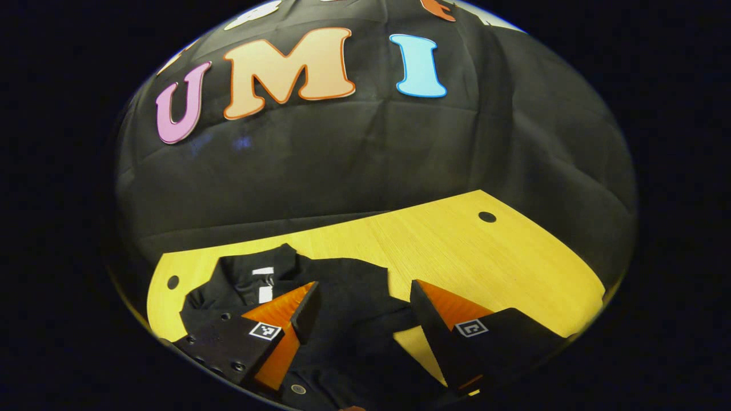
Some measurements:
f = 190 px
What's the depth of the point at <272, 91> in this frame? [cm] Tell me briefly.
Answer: The point at <272, 91> is at a depth of 31.5 cm.
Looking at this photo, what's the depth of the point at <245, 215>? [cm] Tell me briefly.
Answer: The point at <245, 215> is at a depth of 46.5 cm.
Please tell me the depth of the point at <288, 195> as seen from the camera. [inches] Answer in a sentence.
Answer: The camera is separated from the point at <288, 195> by 18.8 in.
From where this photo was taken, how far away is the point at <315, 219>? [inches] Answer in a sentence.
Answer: The distance from the camera to the point at <315, 219> is 21.4 in.
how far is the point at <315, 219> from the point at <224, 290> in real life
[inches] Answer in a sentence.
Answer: The vector from the point at <224, 290> to the point at <315, 219> has a length of 14.5 in.
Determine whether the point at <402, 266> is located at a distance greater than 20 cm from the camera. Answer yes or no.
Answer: yes
